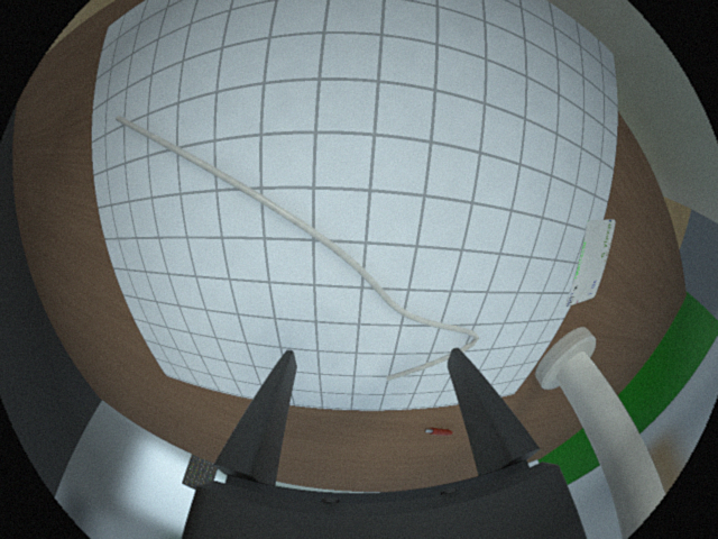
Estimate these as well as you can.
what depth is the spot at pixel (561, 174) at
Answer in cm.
About 11 cm.
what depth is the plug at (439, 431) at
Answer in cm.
About 25 cm.
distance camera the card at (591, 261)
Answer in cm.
About 14 cm.
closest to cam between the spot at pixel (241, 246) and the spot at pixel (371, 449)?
The spot at pixel (241, 246).
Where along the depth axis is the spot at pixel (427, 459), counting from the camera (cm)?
About 33 cm.
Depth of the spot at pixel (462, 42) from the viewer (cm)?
About 8 cm.
